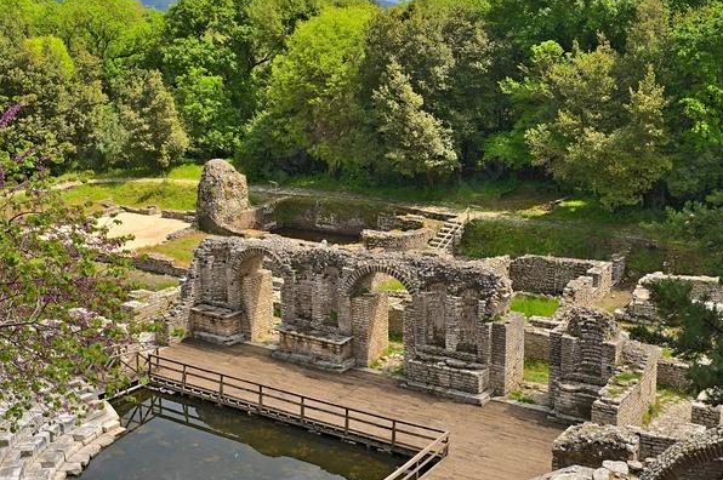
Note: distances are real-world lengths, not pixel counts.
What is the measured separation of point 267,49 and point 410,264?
108 feet

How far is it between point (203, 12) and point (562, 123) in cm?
2936

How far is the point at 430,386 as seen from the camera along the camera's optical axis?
21.0m

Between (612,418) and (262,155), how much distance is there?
102ft

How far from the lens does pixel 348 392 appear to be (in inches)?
824

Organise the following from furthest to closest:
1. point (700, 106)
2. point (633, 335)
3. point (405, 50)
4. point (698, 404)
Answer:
1. point (405, 50)
2. point (700, 106)
3. point (698, 404)
4. point (633, 335)

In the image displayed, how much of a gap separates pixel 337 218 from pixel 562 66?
41.3ft

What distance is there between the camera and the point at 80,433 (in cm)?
1885

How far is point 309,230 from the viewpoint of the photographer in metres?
40.6

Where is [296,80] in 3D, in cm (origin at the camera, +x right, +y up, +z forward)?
(-323, 794, 4191)

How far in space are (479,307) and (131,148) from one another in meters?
30.2

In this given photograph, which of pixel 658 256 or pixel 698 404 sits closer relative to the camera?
pixel 698 404

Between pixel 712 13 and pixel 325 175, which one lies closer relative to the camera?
pixel 712 13

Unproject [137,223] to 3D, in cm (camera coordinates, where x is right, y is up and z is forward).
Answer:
(-1049, 79, 4006)

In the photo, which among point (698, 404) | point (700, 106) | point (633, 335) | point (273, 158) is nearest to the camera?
point (633, 335)

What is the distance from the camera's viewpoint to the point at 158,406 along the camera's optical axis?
20998 millimetres

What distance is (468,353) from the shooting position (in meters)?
21.0

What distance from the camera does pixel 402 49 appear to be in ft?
126

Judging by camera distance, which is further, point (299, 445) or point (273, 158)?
point (273, 158)

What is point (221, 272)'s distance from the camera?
24339mm

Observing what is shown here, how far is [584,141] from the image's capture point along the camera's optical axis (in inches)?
1251

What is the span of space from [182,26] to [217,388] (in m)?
38.1

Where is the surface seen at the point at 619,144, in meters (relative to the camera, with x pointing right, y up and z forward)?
(9.48, 3.51, 30.96)
